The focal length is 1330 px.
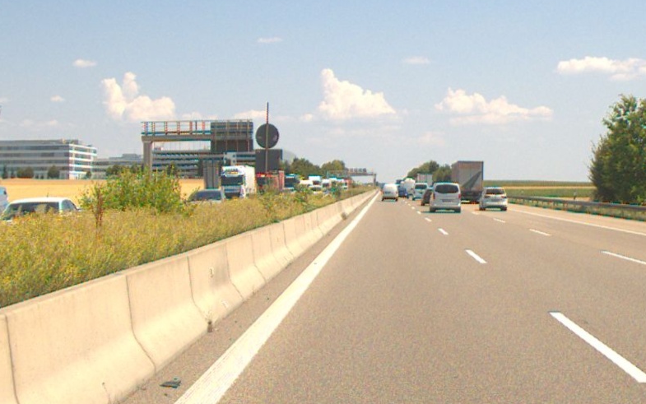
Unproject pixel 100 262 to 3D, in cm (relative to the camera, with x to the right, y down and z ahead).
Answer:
(-189, 49, 1150)

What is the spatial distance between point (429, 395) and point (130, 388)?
7.36ft

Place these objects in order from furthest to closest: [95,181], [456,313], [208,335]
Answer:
[95,181] > [456,313] > [208,335]

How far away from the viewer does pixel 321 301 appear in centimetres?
1868

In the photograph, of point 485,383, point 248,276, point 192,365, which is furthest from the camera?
point 248,276

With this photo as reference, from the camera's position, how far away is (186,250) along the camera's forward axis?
15.5 meters

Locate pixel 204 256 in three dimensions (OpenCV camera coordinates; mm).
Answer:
(-1384, 603, 15736)

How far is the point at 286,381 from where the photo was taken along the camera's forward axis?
35.8 feet

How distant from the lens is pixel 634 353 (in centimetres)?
1272

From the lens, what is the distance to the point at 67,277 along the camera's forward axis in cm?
1125

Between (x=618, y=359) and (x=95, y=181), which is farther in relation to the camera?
(x=95, y=181)

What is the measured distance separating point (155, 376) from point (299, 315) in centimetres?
579

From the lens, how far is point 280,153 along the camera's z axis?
41.9 meters

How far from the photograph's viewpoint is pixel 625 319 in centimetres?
1613

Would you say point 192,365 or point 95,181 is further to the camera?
point 95,181

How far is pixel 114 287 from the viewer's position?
10.5 m

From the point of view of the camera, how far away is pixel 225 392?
10.3 metres

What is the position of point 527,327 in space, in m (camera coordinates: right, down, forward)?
(2.33, 1.38, 15.08)

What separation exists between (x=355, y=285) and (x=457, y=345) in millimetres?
8253

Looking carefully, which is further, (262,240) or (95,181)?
(262,240)

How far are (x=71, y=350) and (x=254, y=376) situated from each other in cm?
248

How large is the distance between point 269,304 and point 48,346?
9619mm

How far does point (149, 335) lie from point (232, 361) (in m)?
0.90
